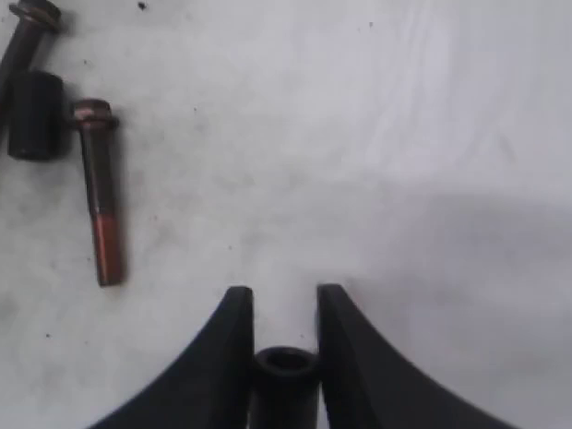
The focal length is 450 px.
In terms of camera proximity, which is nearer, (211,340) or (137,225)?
(211,340)

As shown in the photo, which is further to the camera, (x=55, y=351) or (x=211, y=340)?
(x=55, y=351)

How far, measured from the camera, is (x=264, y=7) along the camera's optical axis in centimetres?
19.7

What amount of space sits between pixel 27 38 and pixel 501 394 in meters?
0.235

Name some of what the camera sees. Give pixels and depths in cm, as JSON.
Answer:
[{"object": "black sleeve", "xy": [286, 375], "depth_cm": 10.6}]

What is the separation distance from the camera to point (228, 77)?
0.193m

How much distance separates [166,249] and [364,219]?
81 millimetres

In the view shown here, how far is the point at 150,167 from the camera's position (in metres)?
0.188

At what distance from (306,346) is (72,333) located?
0.302 feet

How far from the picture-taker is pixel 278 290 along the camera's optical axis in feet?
0.595

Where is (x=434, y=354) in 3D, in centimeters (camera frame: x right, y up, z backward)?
(5.7, -5.4, -17.8)

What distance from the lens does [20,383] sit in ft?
0.586

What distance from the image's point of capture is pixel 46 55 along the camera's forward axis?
7.67 inches

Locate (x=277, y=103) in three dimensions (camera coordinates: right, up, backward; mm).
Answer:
(-4, 47, -191)

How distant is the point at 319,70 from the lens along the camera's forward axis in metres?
0.193

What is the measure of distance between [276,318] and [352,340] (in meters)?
0.094

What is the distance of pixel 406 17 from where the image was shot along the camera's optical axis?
19.6cm
